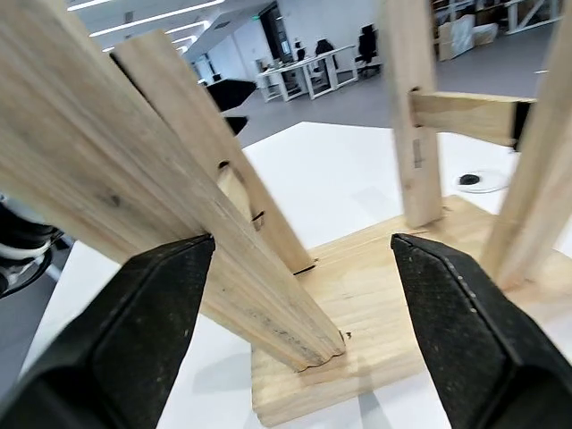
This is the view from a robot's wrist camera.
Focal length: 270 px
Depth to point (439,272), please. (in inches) I'd estimate 2.7 in.
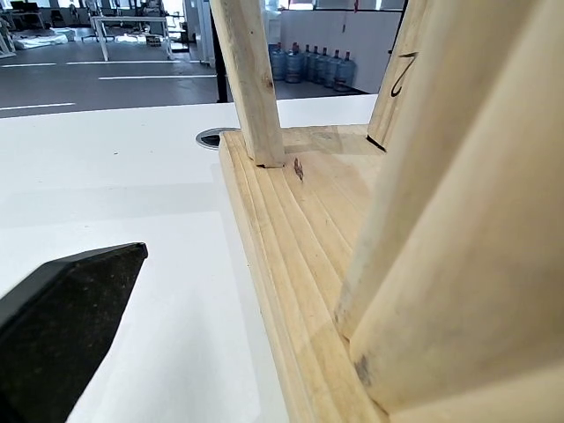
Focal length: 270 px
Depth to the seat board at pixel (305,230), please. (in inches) I'd estimate 5.5 in.
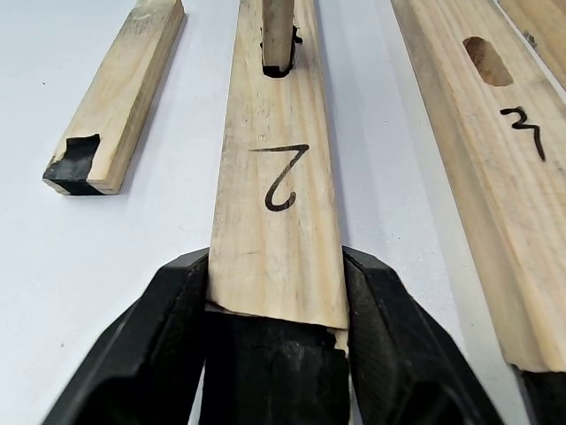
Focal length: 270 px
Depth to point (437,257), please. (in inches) I'd estimate 4.0 in.
